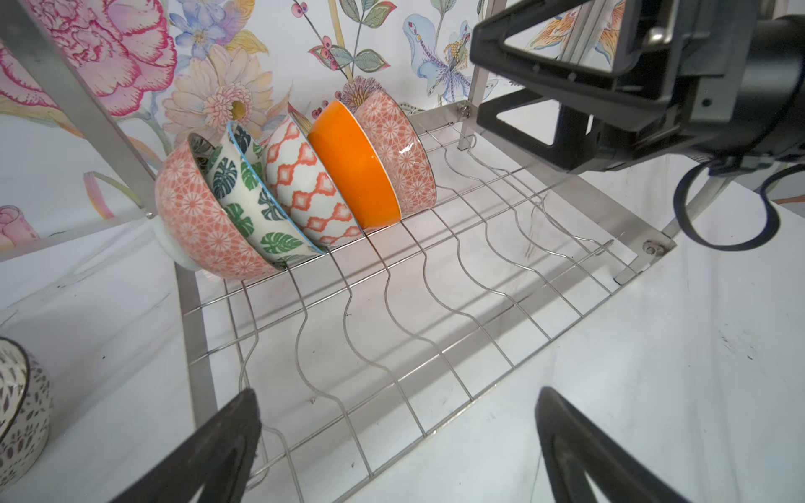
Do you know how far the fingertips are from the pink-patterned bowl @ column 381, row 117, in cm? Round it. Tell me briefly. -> 20 centimeters, roughly.
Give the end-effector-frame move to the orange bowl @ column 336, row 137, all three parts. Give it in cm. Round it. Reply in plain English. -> 4 centimeters left, 6 centimeters up and 17 centimeters forward to reach the orange bowl @ column 336, row 137.
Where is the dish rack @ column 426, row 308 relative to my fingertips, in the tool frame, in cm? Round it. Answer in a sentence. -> The gripper should go 3 centimeters right, 9 centimeters down and 16 centimeters forward.
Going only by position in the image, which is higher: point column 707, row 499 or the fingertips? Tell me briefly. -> The fingertips are higher in the image.
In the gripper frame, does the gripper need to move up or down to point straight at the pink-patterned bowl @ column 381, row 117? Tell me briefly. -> Move up.
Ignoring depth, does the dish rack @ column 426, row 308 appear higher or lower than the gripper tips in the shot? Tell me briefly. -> The dish rack @ column 426, row 308 is higher in the shot.
